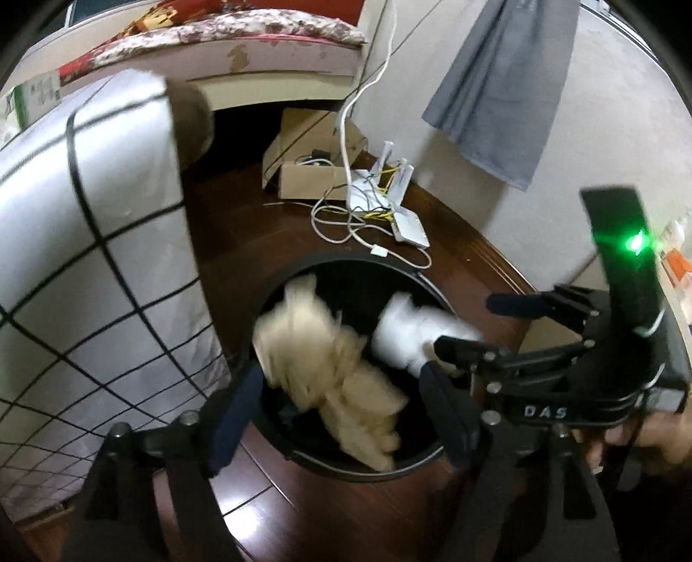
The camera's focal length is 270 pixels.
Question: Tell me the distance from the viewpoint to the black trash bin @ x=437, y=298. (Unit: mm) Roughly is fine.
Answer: Roughly 293 mm from the viewpoint.

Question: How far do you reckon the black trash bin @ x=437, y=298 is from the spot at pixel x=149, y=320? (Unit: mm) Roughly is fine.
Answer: ~280 mm

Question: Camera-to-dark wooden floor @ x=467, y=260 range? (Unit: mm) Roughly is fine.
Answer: Maybe 750 mm.

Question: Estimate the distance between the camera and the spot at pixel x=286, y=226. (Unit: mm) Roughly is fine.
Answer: Around 668 mm.

